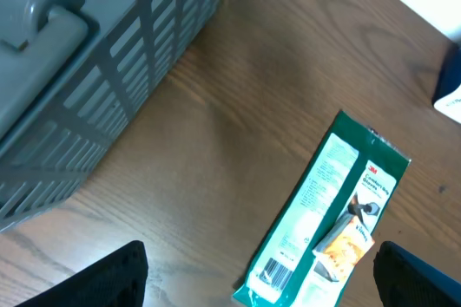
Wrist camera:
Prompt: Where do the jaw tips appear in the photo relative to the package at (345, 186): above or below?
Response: Below.

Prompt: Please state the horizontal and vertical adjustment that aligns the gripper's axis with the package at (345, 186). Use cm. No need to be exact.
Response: Right by 12 cm, down by 14 cm.

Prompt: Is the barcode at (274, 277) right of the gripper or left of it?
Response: Right.

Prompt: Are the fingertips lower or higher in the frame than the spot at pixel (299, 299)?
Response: Higher.

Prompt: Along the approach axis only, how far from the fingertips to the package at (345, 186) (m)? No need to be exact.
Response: 0.27 m.

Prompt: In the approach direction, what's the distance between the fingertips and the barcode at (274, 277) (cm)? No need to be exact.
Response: 18 cm.

